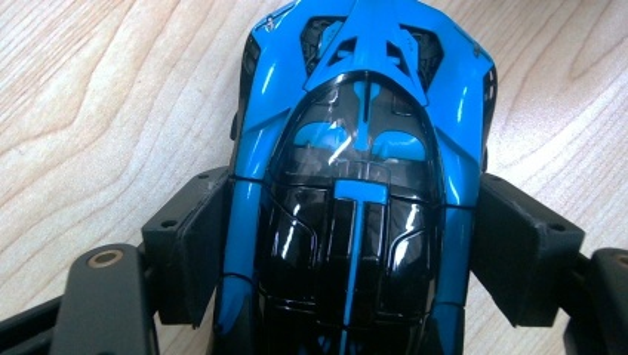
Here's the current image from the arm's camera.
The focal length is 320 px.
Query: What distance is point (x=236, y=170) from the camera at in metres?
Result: 0.076 meters
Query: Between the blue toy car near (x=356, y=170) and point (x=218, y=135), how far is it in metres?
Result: 0.056 meters
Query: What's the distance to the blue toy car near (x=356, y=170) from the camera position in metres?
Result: 0.071 meters
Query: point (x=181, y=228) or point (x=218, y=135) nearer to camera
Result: point (x=181, y=228)
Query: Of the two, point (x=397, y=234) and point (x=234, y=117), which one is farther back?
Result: point (x=234, y=117)
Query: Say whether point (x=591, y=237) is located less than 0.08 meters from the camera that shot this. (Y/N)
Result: N
